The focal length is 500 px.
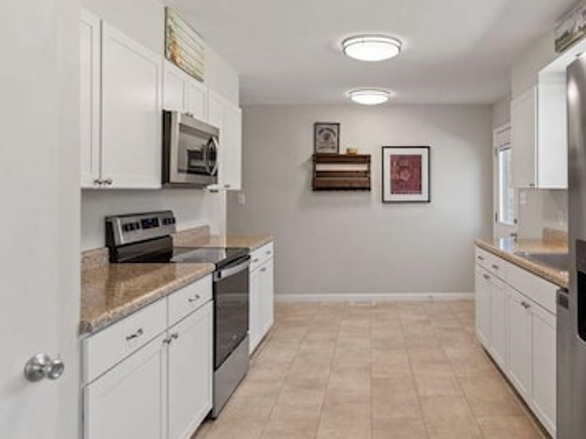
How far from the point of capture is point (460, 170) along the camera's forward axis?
19.8 ft

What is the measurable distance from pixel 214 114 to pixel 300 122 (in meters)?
2.35

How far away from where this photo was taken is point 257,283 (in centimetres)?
423

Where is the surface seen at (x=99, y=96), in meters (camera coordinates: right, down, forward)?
(-0.84, -0.56, 2.39)

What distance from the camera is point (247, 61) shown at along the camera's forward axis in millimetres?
4466

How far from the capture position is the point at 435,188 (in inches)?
240

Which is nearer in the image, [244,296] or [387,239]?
[244,296]

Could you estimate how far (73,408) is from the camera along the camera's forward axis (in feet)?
5.47

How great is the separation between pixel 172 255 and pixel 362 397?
1541 mm

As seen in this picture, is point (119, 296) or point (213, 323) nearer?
point (119, 296)

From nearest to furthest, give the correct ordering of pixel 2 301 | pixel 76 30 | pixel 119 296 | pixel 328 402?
pixel 2 301 < pixel 76 30 < pixel 119 296 < pixel 328 402

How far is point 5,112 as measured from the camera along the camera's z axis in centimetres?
115

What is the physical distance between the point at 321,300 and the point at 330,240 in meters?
0.75

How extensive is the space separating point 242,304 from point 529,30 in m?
2.81

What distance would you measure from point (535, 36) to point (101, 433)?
3537 millimetres

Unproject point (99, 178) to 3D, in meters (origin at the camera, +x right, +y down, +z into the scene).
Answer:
(-0.85, -0.19, 2.43)

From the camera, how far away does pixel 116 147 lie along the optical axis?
2.56m

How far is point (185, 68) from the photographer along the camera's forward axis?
140 inches

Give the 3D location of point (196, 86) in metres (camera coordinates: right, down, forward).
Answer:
(-0.65, -0.95, 3.67)

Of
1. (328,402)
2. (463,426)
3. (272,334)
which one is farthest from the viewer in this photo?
(272,334)

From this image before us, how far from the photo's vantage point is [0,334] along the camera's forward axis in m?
1.14

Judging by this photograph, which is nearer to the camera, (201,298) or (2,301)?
(2,301)

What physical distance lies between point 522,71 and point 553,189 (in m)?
1.05
